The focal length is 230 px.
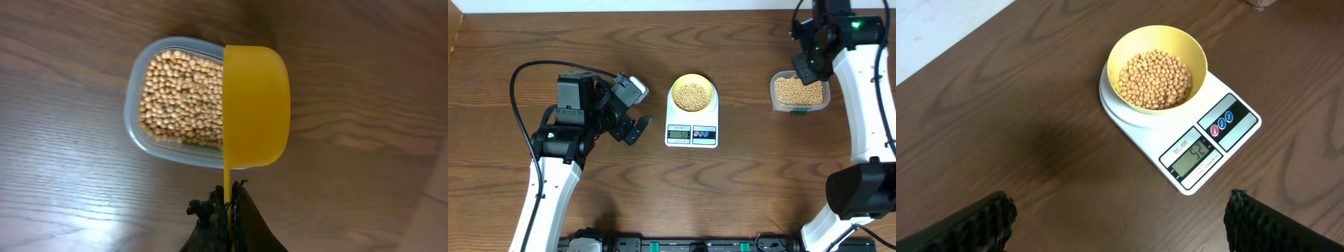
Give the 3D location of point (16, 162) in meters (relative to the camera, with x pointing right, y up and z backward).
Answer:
(-0.231, -0.043, -0.254)

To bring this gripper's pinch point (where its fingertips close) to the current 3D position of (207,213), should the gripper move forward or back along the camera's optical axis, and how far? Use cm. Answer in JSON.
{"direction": "back", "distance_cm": 1.8}

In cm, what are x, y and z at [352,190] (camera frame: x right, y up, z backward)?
(24.0, -12.0, -41.4)

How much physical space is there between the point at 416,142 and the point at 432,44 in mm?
179

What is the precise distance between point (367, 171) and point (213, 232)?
0.45 m

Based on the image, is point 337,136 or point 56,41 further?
point 337,136

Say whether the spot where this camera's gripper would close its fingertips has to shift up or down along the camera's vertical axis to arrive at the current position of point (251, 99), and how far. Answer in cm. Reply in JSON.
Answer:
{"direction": "up", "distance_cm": 4.5}

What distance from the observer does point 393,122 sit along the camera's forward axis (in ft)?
1.33

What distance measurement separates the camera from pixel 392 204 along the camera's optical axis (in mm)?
455

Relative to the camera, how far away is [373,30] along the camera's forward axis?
349 mm

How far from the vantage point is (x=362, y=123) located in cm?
38.6

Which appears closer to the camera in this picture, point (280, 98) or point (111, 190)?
point (280, 98)

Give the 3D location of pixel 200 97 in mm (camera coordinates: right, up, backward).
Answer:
(-23, 30, -249)

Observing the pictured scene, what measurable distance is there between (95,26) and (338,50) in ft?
1.07

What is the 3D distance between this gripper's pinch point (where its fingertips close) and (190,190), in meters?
0.24

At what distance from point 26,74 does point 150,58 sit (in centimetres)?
14.4

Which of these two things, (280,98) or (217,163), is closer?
(280,98)

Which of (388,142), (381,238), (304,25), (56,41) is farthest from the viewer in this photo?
(381,238)

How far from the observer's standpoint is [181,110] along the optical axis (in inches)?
9.59

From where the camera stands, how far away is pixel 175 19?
266mm

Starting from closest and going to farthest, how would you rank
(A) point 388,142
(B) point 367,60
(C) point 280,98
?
(C) point 280,98 < (B) point 367,60 < (A) point 388,142

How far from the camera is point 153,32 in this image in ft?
0.86

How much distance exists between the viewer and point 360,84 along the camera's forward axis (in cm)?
36.6

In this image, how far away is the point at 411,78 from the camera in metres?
0.40

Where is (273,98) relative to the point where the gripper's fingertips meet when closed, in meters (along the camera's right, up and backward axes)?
(0.022, 0.046, -0.001)

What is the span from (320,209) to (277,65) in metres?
0.38

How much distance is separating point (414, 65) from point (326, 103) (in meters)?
0.19
